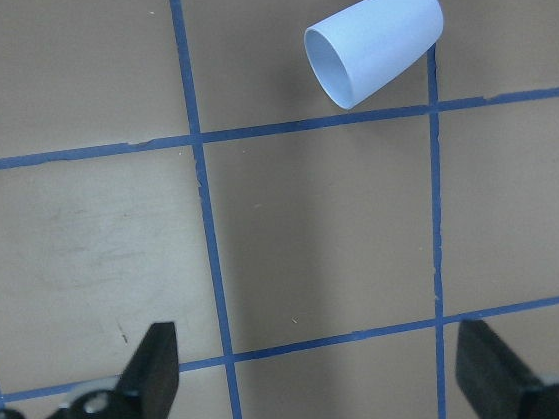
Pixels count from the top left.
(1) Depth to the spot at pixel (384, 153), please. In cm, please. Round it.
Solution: roughly 48 cm
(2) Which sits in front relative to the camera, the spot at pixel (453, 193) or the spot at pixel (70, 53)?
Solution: the spot at pixel (70, 53)
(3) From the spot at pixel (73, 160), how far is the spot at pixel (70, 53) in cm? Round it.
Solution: roughly 10 cm
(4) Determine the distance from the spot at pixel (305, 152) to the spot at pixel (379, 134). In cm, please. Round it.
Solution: roughly 8 cm
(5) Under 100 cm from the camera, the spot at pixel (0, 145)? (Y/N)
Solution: Y
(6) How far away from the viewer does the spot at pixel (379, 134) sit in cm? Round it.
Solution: roughly 47 cm
